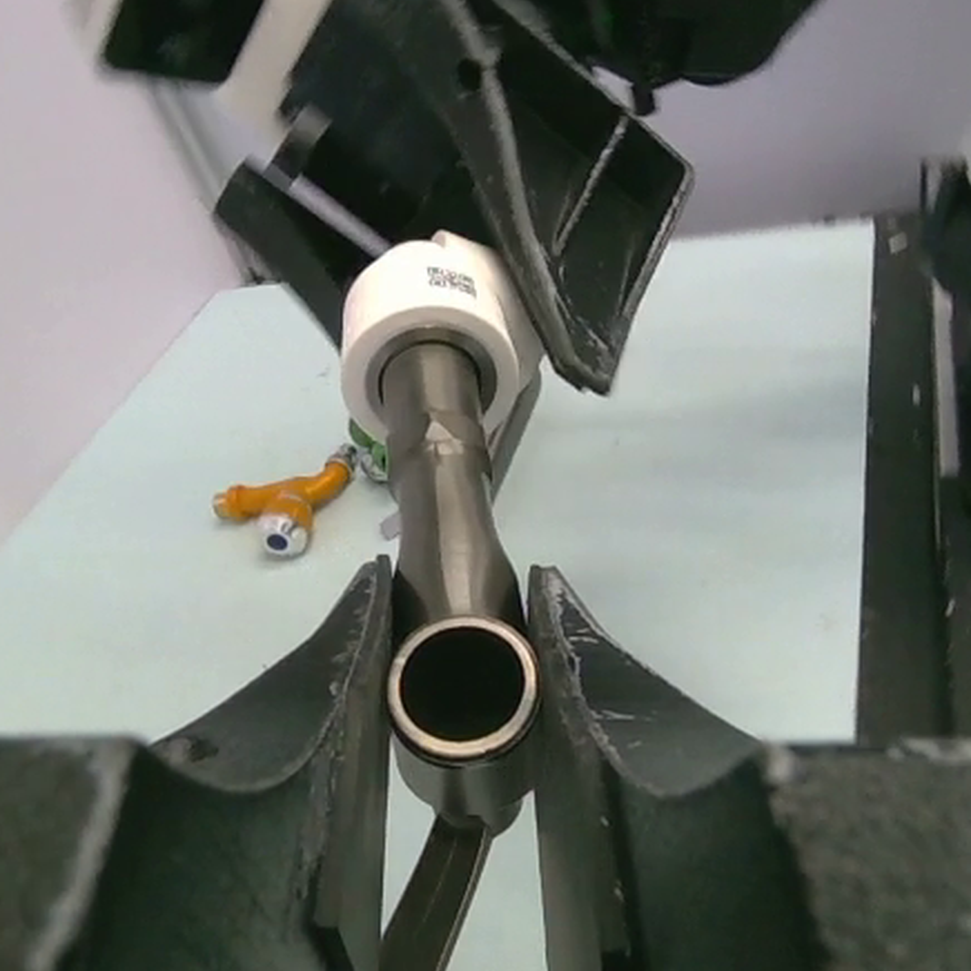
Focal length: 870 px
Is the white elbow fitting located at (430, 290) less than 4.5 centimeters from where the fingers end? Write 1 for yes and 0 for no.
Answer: 0
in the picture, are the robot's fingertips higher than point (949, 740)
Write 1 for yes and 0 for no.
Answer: 1
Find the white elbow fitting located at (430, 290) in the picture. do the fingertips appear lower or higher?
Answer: lower
